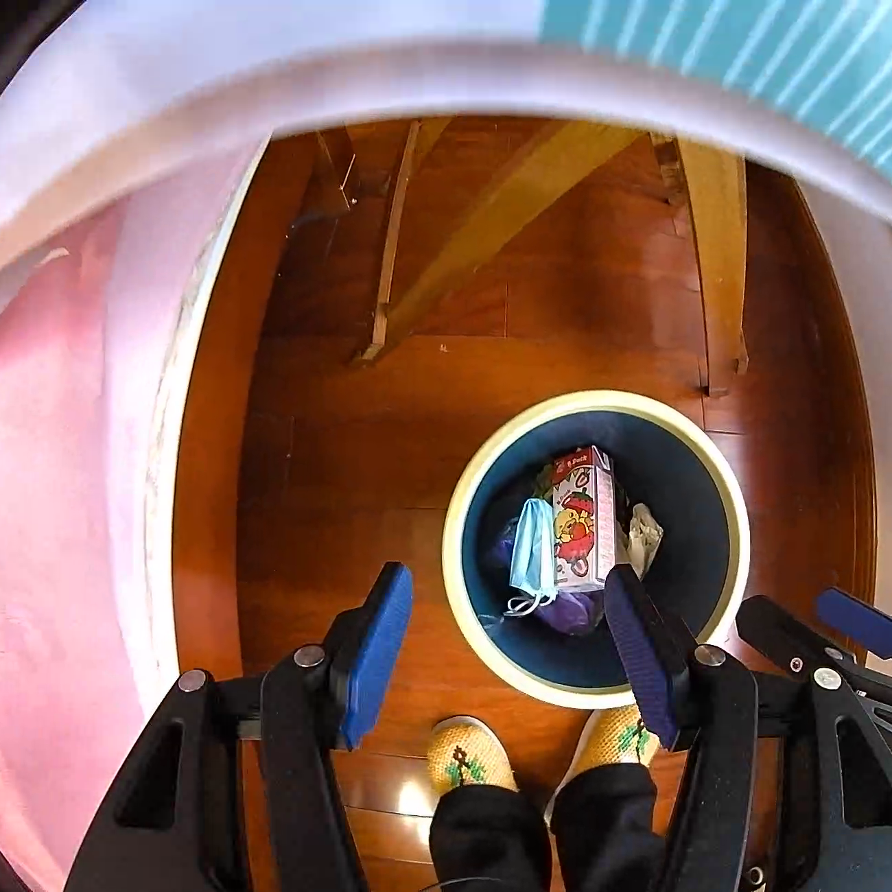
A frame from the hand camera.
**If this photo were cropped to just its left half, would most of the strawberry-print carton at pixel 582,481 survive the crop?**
no

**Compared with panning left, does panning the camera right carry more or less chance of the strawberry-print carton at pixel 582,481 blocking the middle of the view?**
more

